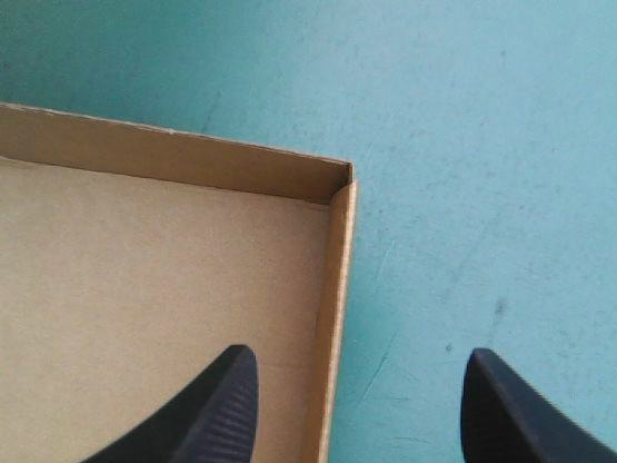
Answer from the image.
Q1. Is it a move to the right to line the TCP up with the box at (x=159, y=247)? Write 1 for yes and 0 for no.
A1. 0

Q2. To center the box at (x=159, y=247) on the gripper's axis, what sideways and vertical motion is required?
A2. 0.107m left, 0.035m down

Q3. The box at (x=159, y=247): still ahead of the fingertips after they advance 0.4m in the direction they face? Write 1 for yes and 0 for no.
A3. 0

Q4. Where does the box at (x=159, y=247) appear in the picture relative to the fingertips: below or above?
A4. above

